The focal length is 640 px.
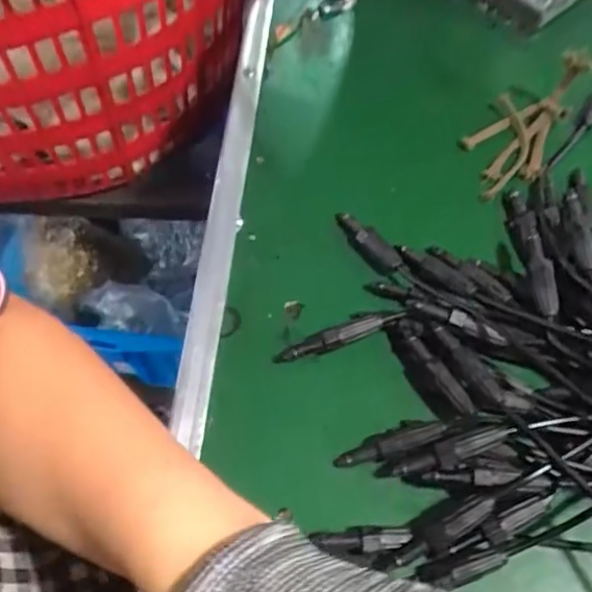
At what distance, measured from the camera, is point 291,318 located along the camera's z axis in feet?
1.17

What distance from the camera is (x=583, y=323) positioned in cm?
32.3

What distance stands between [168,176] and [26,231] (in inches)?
10.33

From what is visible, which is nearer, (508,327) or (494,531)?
(494,531)

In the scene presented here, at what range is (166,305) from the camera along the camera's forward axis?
89.7 centimetres

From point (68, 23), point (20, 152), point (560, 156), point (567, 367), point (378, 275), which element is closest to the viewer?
point (567, 367)

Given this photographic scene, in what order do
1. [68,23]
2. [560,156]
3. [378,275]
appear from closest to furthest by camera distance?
[378,275]
[560,156]
[68,23]

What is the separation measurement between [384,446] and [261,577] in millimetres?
130

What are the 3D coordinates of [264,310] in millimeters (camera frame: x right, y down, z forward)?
(-17, 8, 354)

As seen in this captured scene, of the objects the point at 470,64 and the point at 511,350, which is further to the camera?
the point at 470,64

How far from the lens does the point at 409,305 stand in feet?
1.11

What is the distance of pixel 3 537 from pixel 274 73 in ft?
1.06

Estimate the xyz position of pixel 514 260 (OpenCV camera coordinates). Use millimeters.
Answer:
(121, -20, 358)

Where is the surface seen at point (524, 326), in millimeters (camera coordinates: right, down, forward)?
(115, 16, 323)

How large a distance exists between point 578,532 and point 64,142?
1.705ft

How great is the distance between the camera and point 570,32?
1.600 ft

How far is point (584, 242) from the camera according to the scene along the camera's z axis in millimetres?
345

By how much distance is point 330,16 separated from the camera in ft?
1.58

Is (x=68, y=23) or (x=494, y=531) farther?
(x=68, y=23)

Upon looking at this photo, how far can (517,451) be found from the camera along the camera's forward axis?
0.29 m

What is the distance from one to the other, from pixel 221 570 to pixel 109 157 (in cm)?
51.2

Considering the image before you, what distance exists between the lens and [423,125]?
536 mm

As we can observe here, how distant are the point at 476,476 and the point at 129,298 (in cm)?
67.5
